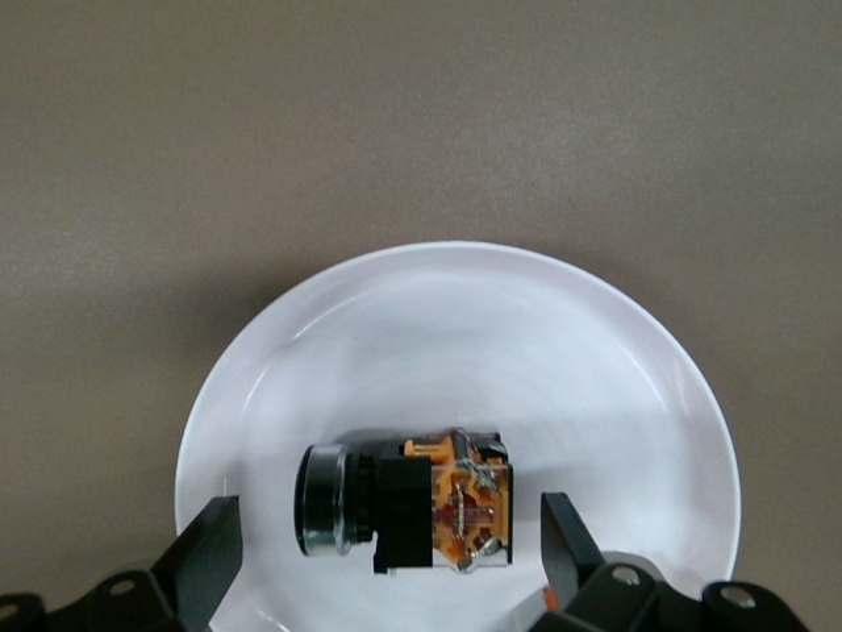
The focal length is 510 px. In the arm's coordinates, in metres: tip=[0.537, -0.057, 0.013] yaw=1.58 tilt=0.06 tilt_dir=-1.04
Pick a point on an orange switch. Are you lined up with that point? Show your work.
Orange switch: at (401, 511)
Spot straight below the gripper: (390, 503)
Offset right in the picture ~ 0.004 m
Offset up in the picture ~ 0.000 m
Picture right, in the arm's axes = (cos(yaw), sin(yaw)) = (cos(1.58), sin(1.58)) = (-0.009, 1.000)
Picture up, in the arm's axes = (-sin(yaw), cos(yaw)) = (-1.000, -0.009)
Move = offset right * picture right + offset up * picture up = 0.004 * (-0.009, 1.000) + 0.000 * (-1.000, -0.009) = (0.000, 0.004) m
Target = tip + move = (0.537, -0.057) + (0.000, 0.004) = (0.537, -0.053) m
Length of the move = sqrt(0.000**2 + 0.004**2) = 0.004 m
Lined up (within 0.02 m)? 0.004 < 0.02, so yes
